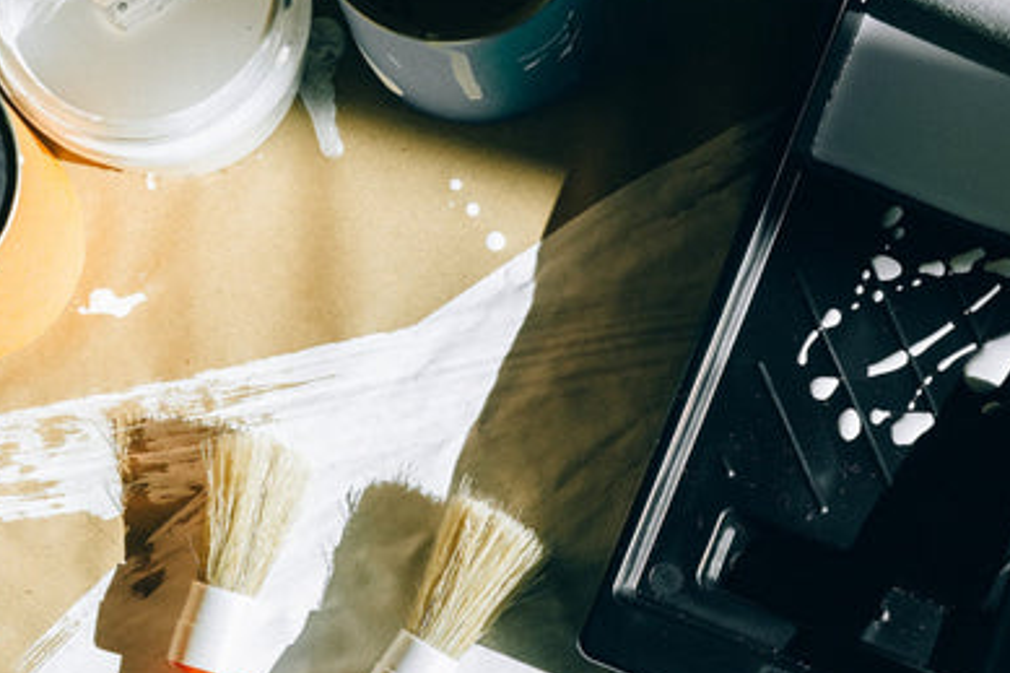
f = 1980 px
From where the picture was taken, the white paint inside can at column 175, row 50 is about 682 millimetres away.
The length of the white bristle at column 471, row 572 is about 52 millimetres.
